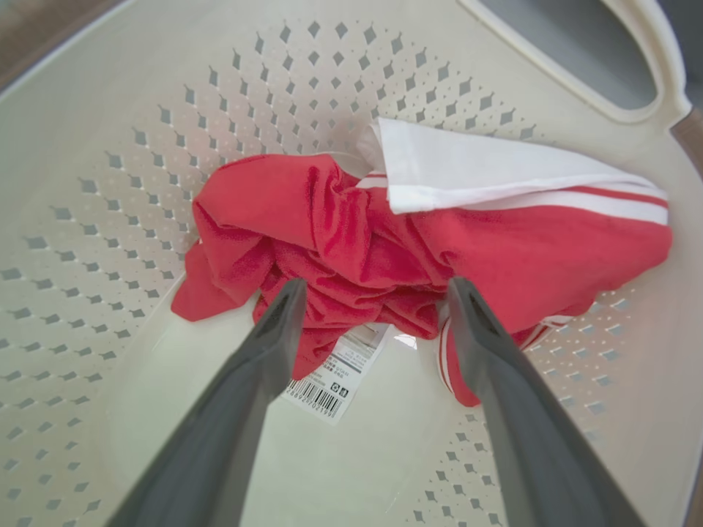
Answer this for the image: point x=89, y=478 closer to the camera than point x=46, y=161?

no

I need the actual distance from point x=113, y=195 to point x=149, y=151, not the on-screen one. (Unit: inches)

Best guess: 0.9 inches.

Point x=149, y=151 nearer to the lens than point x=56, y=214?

no

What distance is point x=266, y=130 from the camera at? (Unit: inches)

Depth: 7.6 inches.

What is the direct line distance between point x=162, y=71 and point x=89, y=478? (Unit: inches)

I'd say 7.8 inches.

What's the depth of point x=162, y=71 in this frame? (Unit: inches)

Looks like 5.4 inches.

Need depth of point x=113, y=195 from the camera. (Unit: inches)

It's about 5.9 inches away.

